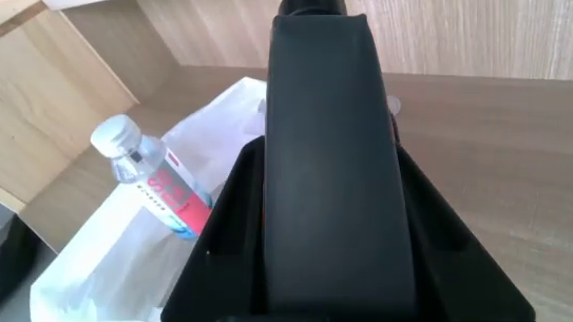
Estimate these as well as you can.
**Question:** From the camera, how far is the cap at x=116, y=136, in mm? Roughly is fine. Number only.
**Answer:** 305

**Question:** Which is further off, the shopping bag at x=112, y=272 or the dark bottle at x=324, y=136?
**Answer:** shopping bag

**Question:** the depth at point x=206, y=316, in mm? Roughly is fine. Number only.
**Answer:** 65

